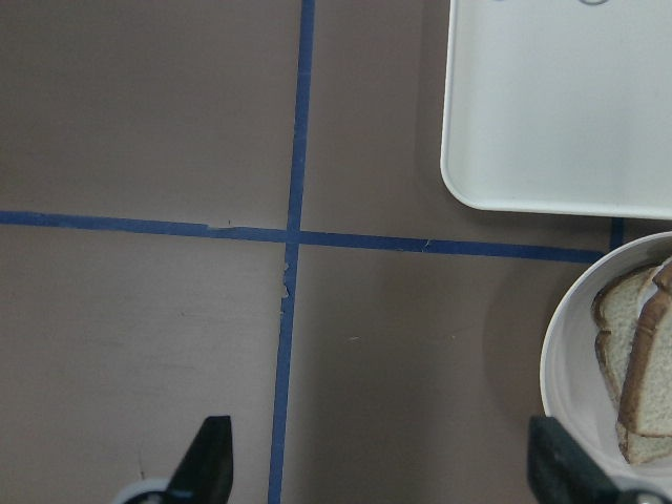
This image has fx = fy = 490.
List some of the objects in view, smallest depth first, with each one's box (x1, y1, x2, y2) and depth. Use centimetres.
1. bread slice: [618, 265, 672, 437], 33.3 cm
2. bread slice: [592, 266, 672, 465], 34.5 cm
3. white plastic tray: [441, 0, 672, 218], 35.4 cm
4. white bowl: [540, 232, 672, 497], 36.3 cm

